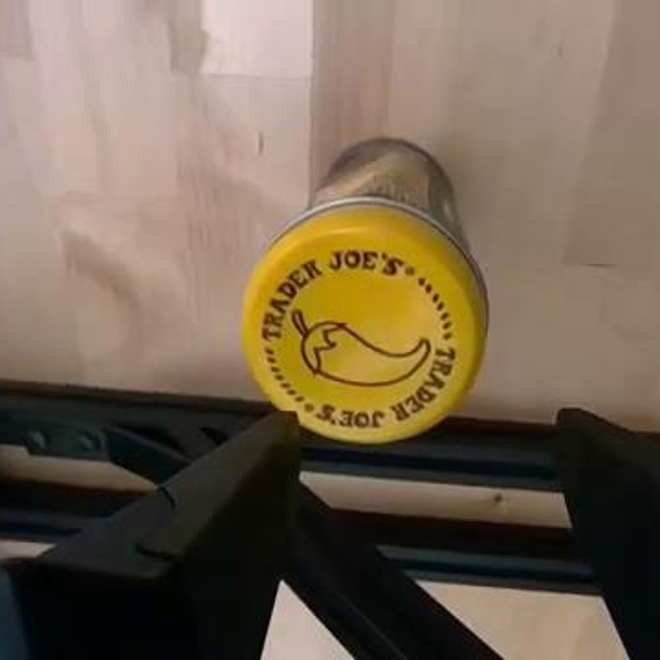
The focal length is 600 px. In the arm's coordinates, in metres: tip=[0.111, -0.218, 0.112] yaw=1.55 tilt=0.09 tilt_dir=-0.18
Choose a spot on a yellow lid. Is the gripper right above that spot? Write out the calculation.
Yellow lid: at (363, 343)
Where the gripper would land: (415, 408)
Error right in the image ~ -0.010 m
Error up in the image ~ 0.013 m
Image right, in the arm's axes = (cos(yaw), sin(yaw)) = (cos(1.55), sin(1.55)) = (0.021, 1.000)
Image up, in the arm's axes = (-sin(yaw), cos(yaw)) = (-1.000, 0.021)
Move = error right * image right + error up * image up = -0.010 * (0.021, 1.000) + 0.013 * (-1.000, 0.021) = (-0.013, -0.010) m
Goal = tip + move = (0.111, -0.218) + (-0.013, -0.010) = (0.098, -0.228) m
Length of the move = sqrt((-0.013)**2 + (-0.010)**2) = 0.016 m
Lined up (within 0.02 m)? 0.016 < 0.02, so yes
